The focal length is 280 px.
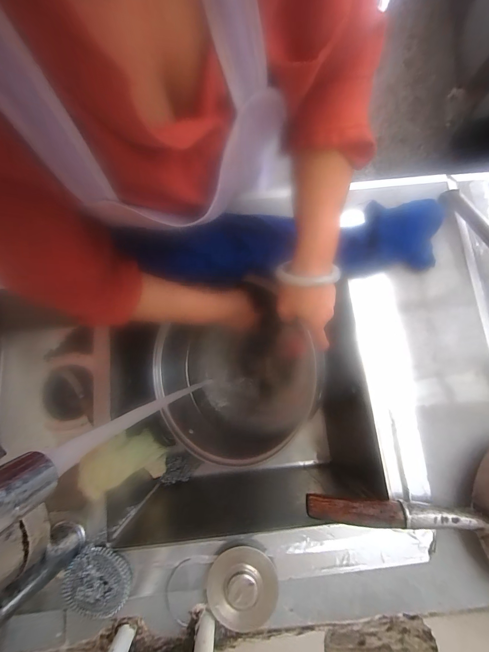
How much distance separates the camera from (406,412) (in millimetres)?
383

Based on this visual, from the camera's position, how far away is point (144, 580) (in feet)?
1.185

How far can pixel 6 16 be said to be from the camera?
124 millimetres

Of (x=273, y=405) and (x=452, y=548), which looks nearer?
(x=452, y=548)

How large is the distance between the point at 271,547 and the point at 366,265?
15.88 inches

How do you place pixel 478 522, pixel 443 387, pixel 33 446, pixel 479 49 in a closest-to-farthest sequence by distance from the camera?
pixel 478 522
pixel 443 387
pixel 33 446
pixel 479 49

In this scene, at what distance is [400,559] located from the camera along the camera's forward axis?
0.349 m

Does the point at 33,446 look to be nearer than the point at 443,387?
No

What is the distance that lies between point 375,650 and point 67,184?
0.545 m

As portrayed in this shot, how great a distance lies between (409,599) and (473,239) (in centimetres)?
50.2

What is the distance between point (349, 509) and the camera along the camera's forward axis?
1.135ft

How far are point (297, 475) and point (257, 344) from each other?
0.917ft

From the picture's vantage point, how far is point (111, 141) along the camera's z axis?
0.180 metres

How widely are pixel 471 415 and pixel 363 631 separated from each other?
0.301m

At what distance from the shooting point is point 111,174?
0.207 metres

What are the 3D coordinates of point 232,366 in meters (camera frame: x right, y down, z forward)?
(-0.024, 0.083, 0.561)

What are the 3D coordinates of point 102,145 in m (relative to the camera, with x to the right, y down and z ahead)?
(-0.094, -0.120, 0.183)

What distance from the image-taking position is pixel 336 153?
27.0 cm

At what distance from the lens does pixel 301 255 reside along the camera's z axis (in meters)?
0.318

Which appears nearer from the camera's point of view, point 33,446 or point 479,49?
point 33,446

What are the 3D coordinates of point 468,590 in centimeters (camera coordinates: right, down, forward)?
(27.7, 32.7, 34.1)

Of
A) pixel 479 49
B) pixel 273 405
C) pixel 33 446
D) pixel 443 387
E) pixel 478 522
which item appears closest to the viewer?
pixel 478 522

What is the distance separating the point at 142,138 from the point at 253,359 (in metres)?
0.424
